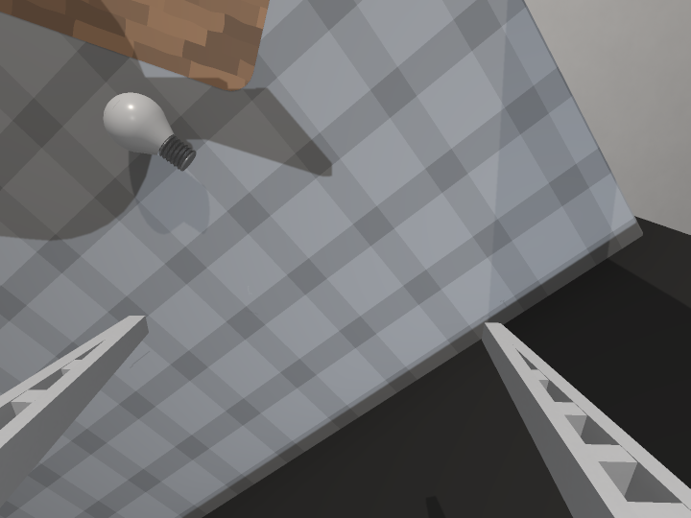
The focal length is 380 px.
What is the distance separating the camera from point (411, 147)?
22.5 centimetres

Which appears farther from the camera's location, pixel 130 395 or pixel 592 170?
pixel 130 395

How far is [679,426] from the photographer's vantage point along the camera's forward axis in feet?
0.526

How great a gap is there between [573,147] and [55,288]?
1.108ft

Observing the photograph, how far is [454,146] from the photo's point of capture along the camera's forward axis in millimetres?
226

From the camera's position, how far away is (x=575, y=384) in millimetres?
204

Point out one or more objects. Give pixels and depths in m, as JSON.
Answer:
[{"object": "bulb", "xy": [144, 129], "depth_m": 0.191}]

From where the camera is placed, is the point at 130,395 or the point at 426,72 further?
the point at 130,395

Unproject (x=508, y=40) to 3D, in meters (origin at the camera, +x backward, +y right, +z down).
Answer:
(-0.207, 0.088, -0.118)

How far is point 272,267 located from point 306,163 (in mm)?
71

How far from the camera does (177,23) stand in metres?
0.198

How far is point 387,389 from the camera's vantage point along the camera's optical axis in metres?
0.289

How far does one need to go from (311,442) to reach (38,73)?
29.9cm

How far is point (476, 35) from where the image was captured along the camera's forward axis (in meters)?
0.205

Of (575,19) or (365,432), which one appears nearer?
(365,432)

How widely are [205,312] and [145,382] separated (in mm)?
76

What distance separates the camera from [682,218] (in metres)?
1.109

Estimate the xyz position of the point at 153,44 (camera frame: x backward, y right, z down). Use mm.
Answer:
(-201, -101, -113)
